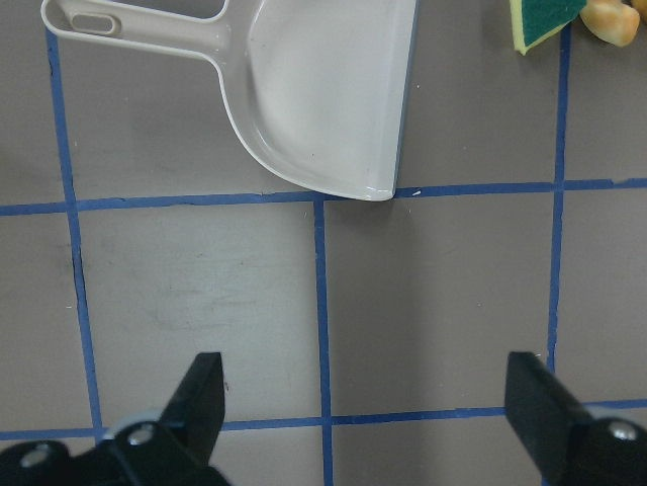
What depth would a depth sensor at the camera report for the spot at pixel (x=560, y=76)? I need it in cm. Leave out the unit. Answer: 45.1
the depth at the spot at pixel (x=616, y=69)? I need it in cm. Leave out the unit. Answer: 45.2
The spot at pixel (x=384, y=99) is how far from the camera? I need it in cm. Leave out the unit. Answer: 44.5
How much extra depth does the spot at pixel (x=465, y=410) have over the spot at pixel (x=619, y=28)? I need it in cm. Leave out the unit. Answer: 7.6
